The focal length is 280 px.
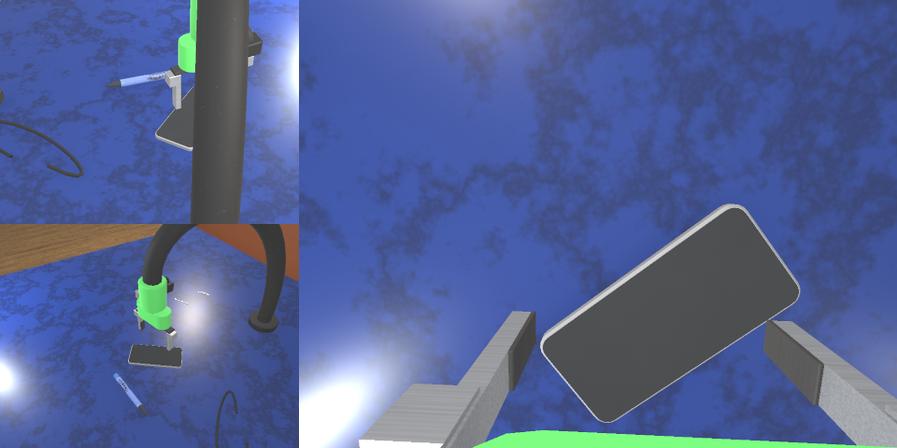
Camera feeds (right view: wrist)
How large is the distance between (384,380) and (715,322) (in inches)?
8.84

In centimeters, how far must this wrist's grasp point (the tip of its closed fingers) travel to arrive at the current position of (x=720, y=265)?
6.8

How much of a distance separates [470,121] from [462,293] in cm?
10.8

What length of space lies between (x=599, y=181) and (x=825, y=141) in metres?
0.134

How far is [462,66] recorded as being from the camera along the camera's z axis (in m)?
0.164

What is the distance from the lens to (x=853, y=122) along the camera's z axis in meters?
0.161

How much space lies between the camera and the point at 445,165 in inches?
6.74

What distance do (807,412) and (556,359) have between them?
0.170 meters

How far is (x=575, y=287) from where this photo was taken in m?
0.179

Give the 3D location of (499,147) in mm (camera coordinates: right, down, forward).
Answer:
(-59, -47, 169)

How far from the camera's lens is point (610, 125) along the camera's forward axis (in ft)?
0.542

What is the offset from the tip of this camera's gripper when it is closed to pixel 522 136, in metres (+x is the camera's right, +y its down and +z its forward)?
(-0.068, -0.100, 0.042)

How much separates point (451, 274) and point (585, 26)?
170 millimetres

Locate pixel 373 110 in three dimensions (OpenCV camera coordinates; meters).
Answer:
(-0.135, -0.069, 0.168)

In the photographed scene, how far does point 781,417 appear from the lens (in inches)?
7.30

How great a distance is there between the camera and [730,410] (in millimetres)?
186

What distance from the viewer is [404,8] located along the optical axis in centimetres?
16.1

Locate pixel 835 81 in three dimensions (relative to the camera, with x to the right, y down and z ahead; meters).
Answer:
(0.135, -0.081, 0.158)

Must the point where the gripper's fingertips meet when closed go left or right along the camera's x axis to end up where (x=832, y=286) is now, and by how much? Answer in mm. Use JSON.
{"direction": "right", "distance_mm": 122}

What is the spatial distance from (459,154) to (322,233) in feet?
0.346

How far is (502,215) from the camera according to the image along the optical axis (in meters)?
0.174
